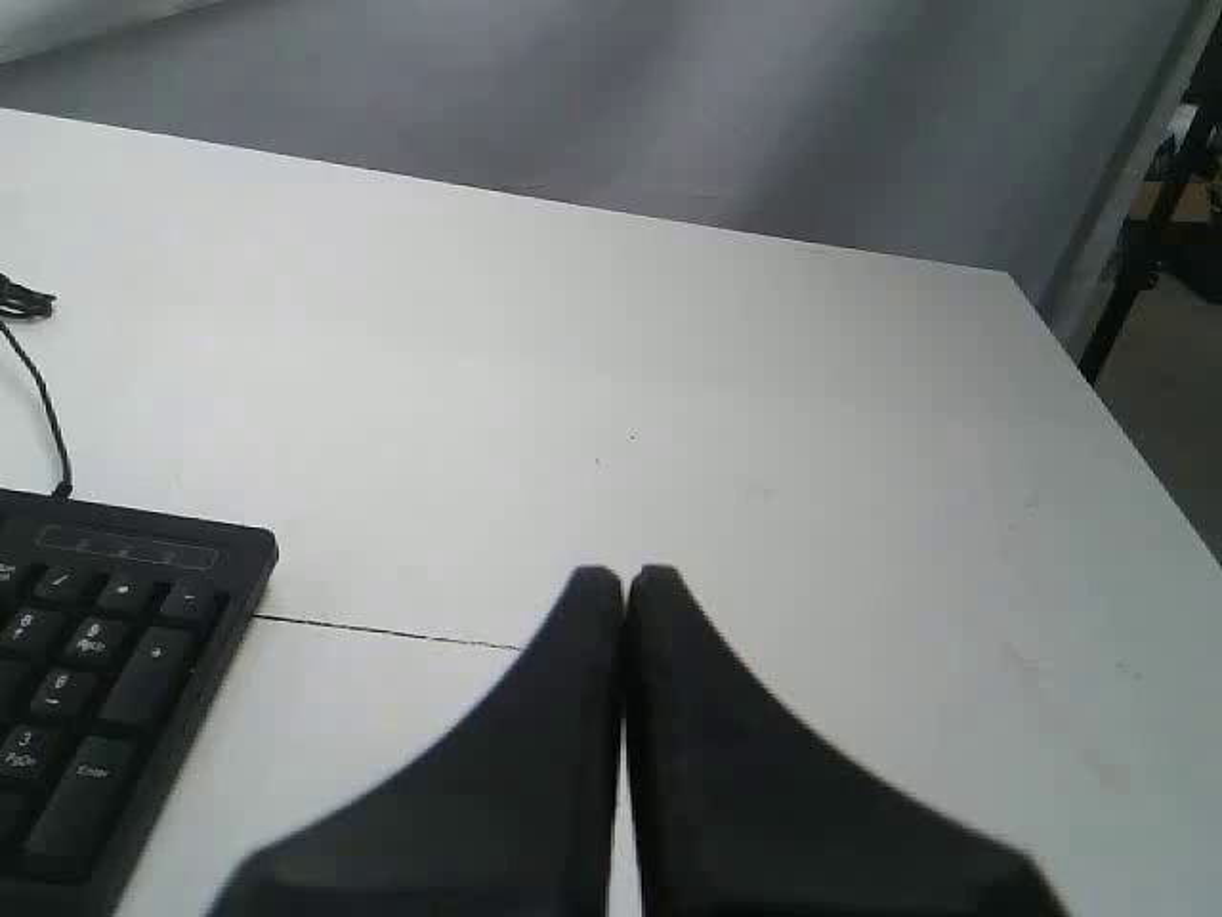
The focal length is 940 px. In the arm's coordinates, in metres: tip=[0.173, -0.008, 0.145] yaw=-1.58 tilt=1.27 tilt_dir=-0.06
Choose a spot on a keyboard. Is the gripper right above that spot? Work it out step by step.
Keyboard: pixel (125, 602)
Spot straight below the gripper: below the image
Error right in the image ~ -0.126 m
Error up in the image ~ 0.123 m
Image right, in the arm's axes = (cos(yaw), sin(yaw)) = (cos(-1.58), sin(-1.58)) = (-0.009, -1.000)
Image up, in the arm's axes = (-sin(yaw), cos(yaw)) = (1.000, -0.009)
Move = error right * image right + error up * image up = -0.126 * (-0.009, -1.000) + 0.123 * (1.000, -0.009) = (0.124, 0.125) m
Target = tip + move = (0.173, -0.008) + (0.124, 0.125) = (0.297, 0.117) m
Length of the move = sqrt(0.124**2 + 0.125**2) = 0.176 m
Lined up (within 0.02 m)? 0.176 >= 0.02, so no
